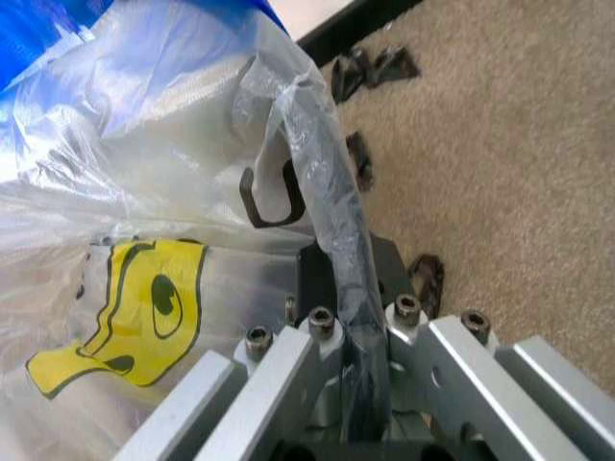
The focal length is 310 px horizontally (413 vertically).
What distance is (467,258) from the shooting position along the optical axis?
33.0 centimetres

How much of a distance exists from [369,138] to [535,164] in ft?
0.62

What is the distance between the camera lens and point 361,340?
89mm

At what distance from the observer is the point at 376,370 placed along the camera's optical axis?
8.9 centimetres

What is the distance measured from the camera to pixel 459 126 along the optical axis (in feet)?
1.20

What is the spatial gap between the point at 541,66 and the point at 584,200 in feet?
0.39

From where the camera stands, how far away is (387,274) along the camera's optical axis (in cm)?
10.5

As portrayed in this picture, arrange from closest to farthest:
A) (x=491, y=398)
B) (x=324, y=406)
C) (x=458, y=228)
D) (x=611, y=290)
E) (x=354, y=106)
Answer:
(x=491, y=398)
(x=324, y=406)
(x=611, y=290)
(x=458, y=228)
(x=354, y=106)

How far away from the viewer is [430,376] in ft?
0.26

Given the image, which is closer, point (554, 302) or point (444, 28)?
point (554, 302)

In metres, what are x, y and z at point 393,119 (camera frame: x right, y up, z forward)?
(0.118, 0.113, 0.411)

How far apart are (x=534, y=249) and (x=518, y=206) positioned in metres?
0.04

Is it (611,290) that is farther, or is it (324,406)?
(611,290)

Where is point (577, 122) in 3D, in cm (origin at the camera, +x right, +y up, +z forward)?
(27.0, 8.3, 30.5)

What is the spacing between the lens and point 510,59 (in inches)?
13.74

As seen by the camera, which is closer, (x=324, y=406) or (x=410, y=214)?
(x=324, y=406)

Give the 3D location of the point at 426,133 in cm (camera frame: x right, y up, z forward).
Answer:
(15.0, 9.3, 38.4)

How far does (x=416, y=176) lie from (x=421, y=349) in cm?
32.4

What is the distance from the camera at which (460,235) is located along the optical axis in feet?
1.11

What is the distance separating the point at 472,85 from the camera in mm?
366

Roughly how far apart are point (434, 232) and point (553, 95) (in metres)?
0.16

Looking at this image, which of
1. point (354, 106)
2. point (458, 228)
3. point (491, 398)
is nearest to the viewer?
point (491, 398)

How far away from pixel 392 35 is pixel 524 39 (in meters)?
0.16
